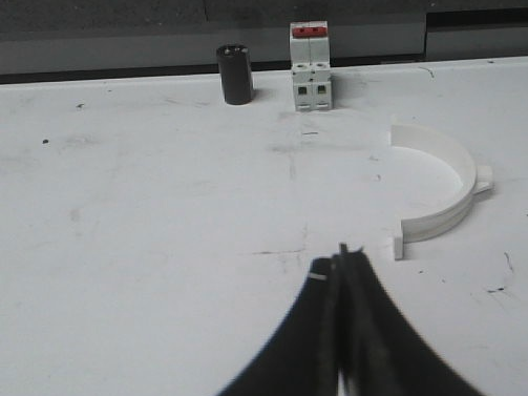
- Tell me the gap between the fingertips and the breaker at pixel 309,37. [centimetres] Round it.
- 37 cm.
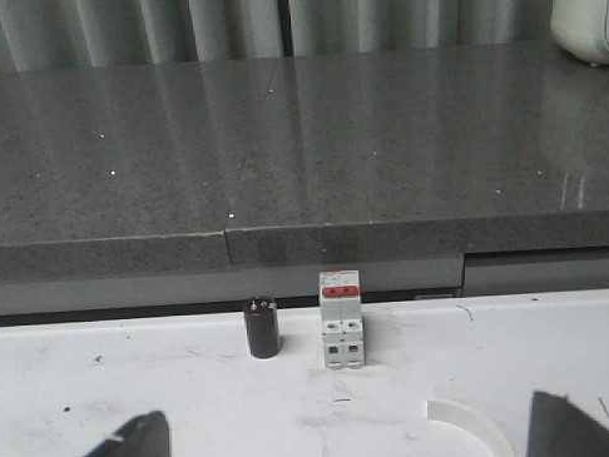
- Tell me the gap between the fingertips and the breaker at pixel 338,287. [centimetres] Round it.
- 41 cm.
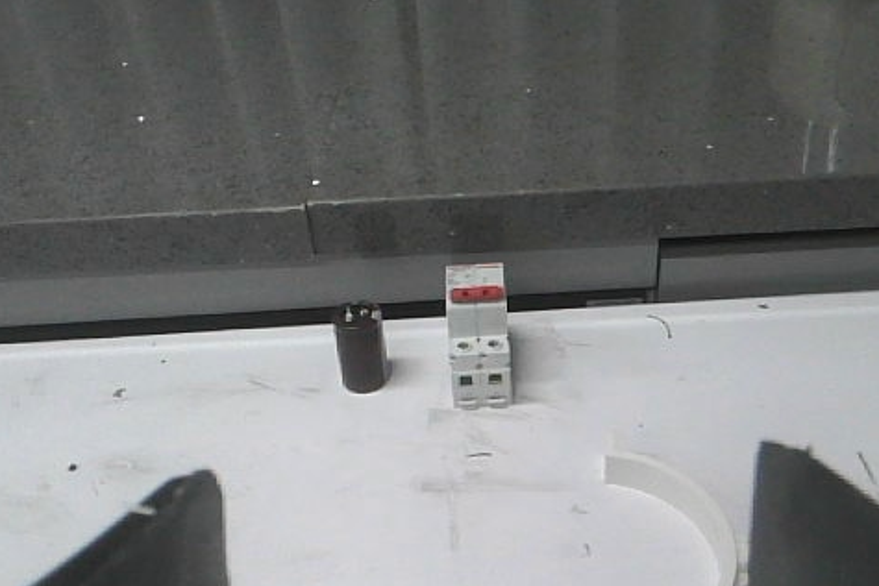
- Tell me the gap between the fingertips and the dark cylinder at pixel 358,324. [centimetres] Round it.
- 43 cm.
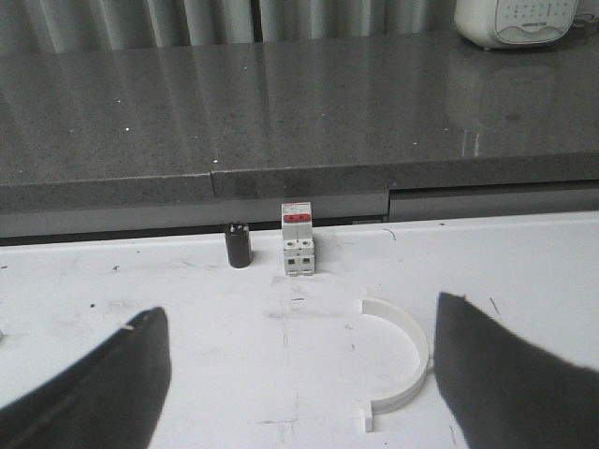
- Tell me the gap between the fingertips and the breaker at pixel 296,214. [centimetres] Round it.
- 41 cm.
